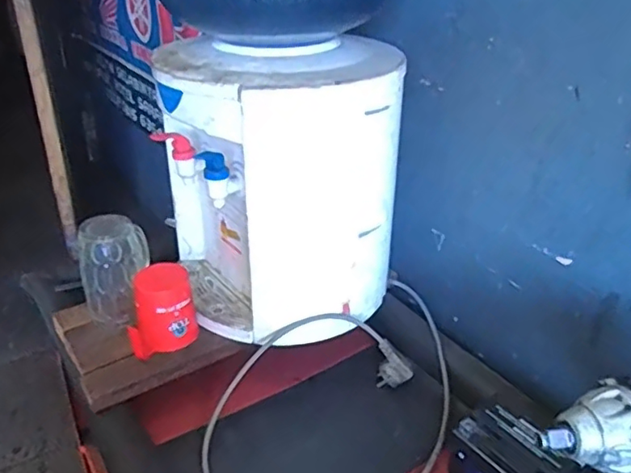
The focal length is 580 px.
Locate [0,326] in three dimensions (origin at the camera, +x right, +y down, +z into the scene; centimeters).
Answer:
(-72.7, 20.8, 134.2)

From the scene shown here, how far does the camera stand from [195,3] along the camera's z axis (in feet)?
1.86

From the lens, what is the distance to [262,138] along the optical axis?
58.5cm

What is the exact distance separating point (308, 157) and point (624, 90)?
29.9 cm

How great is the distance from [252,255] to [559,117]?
13.74 inches

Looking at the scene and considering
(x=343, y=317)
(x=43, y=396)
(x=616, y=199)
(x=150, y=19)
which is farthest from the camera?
(x=150, y=19)

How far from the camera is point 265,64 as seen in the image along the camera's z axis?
59.2 cm

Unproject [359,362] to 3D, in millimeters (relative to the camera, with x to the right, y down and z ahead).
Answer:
(60, 171, 787)

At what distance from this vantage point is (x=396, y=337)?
2.716 ft

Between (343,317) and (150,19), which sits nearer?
(343,317)

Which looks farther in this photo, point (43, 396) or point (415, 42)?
point (43, 396)

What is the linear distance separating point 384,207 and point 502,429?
27.9 cm

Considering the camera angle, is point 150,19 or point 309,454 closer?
point 309,454

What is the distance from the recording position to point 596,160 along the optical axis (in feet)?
1.80

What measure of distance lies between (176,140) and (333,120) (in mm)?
213

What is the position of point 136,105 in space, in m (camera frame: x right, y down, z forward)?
(-0.521, -0.381, 1.689)

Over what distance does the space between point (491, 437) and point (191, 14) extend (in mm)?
523

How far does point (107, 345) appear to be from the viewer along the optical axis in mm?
701

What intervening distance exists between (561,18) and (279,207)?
333 millimetres

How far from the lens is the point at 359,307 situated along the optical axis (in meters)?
0.73

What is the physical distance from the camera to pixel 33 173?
68.95 inches

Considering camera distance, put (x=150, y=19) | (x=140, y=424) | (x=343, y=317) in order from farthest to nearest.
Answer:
(x=150, y=19), (x=343, y=317), (x=140, y=424)

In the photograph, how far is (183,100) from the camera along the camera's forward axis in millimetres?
597
